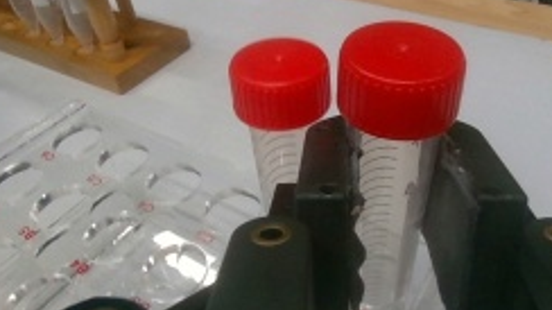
The nearer to the camera, of the red cap at [399, 59] and the wooden rack, is the red cap.
